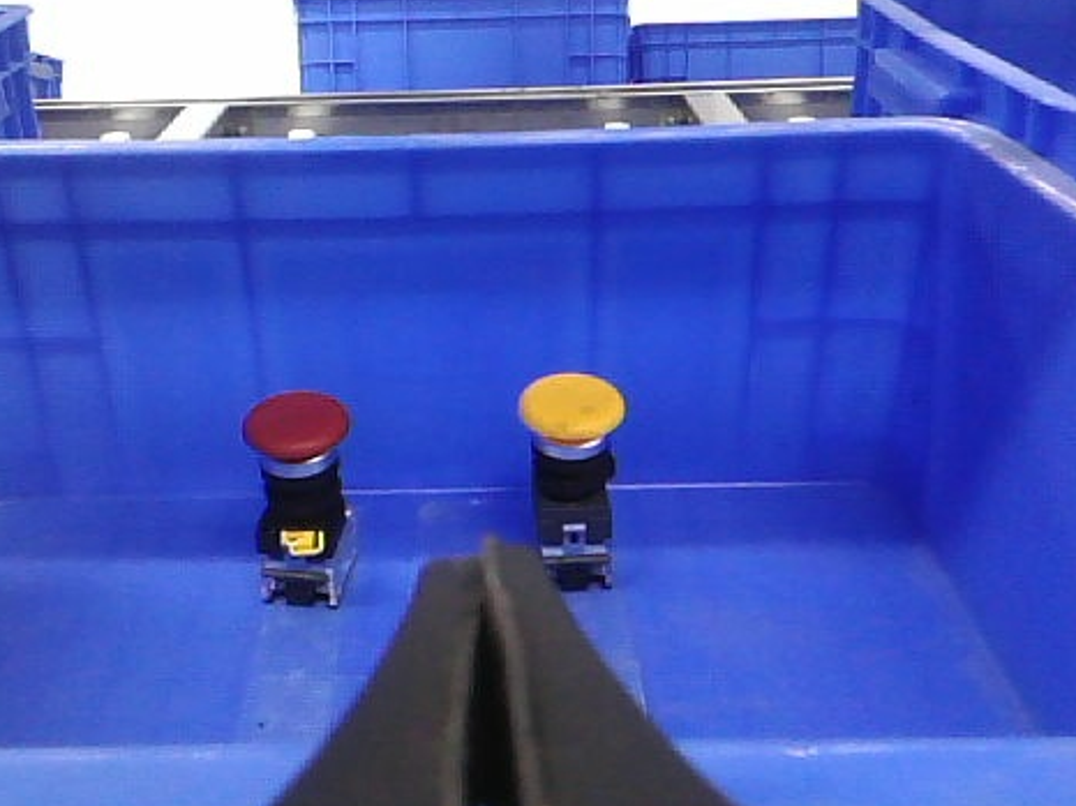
Q: If the box at (908, 608) were pushed to the left in the image, would it end up nearer the photo's centre?
A: Yes.
Q: To put the red button at (292, 428) dead centre, is aiming the camera a bit more to the left the correct fix?
A: Yes.
Q: Pulling the box at (908, 608) to centre it in the picture: is the leading edge its right or left side?
A: Left.
Q: To decrease the gap between the yellow button at (569, 409) and the red button at (292, 428) by moving only the yellow button at (569, 409), do I sweep it right or left in the image?
A: Left.
